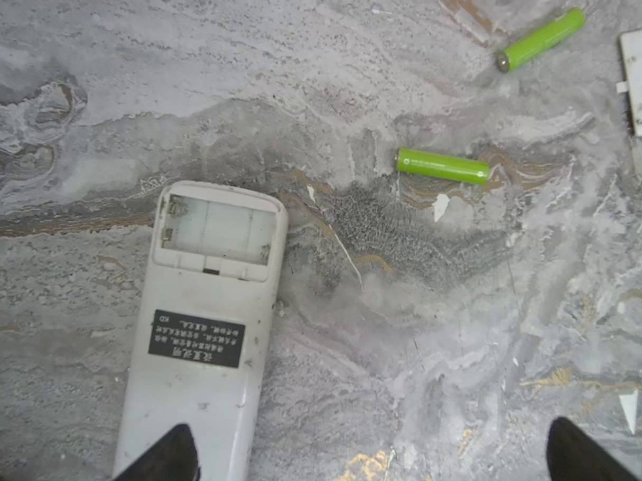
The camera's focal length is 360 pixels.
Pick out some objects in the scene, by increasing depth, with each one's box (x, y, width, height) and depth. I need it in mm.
green battery: [397, 148, 93, 36]; 162 mm
green battery: [496, 8, 89, 65]; 166 mm

